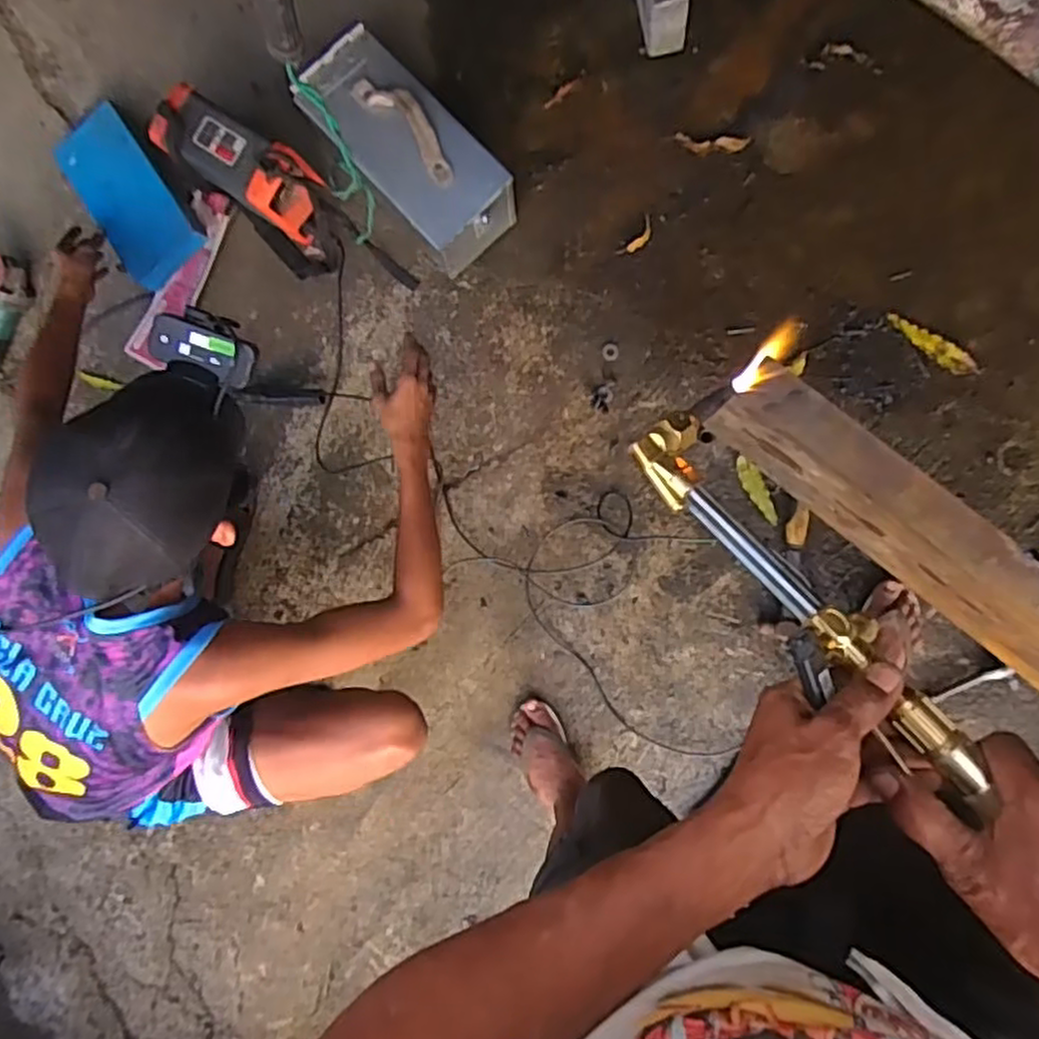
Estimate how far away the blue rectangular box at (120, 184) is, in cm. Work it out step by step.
Opposite edges: (74, 126), (178, 269)
True span: about 30.4 cm
Apparent span = sqrt((178 - 74)^2 + (269 - 126)^2) = 177 px
Focal length: about 730 px
Distance from the camera = focal length * true span / apparent span = 730 * 30.4 / 177 = 125.4 cm
